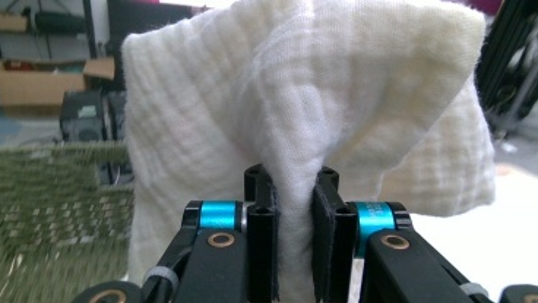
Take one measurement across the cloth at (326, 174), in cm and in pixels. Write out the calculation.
Physical span ≈ 15.1 cm
Endpoints: (136, 174), (491, 174)
Span in the image = 491 - 136 = 355 px
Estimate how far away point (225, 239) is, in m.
0.074
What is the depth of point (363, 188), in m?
0.120
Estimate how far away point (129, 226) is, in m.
0.341
